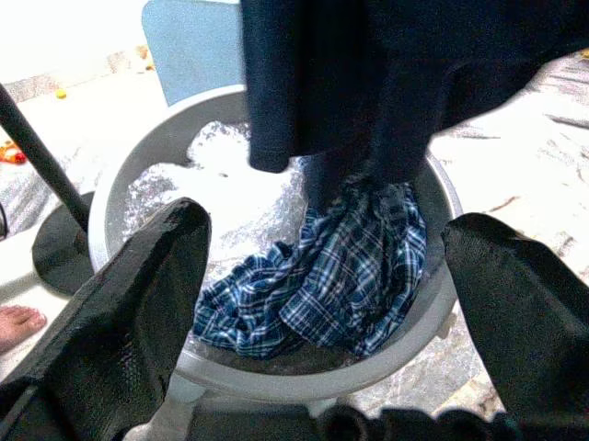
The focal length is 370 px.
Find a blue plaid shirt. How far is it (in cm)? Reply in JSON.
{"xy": [340, 266], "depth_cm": 32.6}
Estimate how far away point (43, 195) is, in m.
1.009
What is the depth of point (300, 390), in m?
0.265
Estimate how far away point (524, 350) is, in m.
0.071
